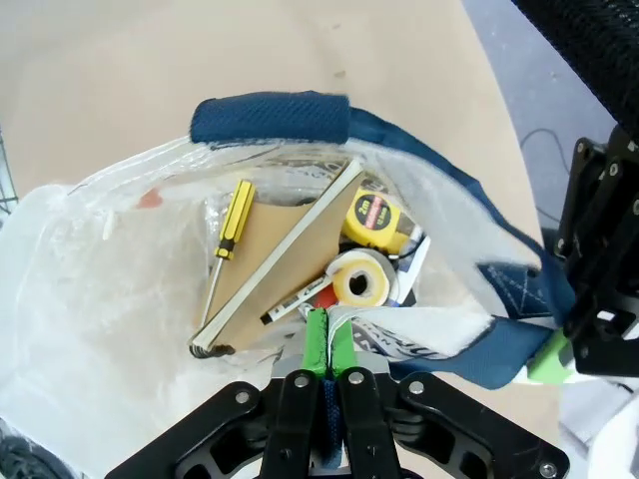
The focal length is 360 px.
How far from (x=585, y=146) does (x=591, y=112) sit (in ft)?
6.494

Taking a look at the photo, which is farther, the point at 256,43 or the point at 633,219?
the point at 256,43

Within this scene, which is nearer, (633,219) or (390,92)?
(633,219)

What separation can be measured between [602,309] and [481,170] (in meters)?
0.333

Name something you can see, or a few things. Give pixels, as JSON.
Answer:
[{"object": "yellow screwdriver", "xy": [227, 231]}, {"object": "tape roll", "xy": [360, 281]}, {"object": "yellow tape measure", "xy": [374, 213]}, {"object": "brown notebook", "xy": [290, 248]}, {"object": "navy handle", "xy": [276, 118]}]

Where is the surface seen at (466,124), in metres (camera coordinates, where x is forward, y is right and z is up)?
(0.401, 0.178, 0.149)

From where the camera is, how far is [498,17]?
1.319 m

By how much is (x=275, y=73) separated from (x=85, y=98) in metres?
0.227

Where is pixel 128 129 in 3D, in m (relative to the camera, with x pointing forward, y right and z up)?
(0.352, -0.214, 0.131)

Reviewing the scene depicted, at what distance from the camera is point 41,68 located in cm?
31.8

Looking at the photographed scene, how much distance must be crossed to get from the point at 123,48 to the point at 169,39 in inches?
2.28

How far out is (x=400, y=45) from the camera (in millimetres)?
379

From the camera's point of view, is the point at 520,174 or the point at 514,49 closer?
the point at 520,174

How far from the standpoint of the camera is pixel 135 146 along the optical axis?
0.357m

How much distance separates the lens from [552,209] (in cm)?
148.9

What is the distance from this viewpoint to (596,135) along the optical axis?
4.847 feet

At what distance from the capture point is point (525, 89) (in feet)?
4.547

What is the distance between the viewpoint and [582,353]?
0.119 meters
